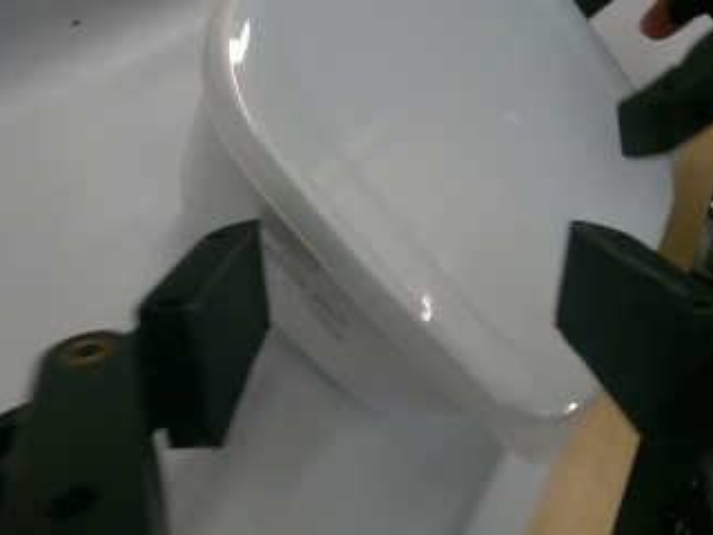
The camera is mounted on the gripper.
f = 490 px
camera-to-point at (18, 139) distance - 14.2cm
larger camera distance the point at (228, 353) or the point at (299, 384) - the point at (299, 384)
distance from camera to the point at (230, 281) - 8.8cm
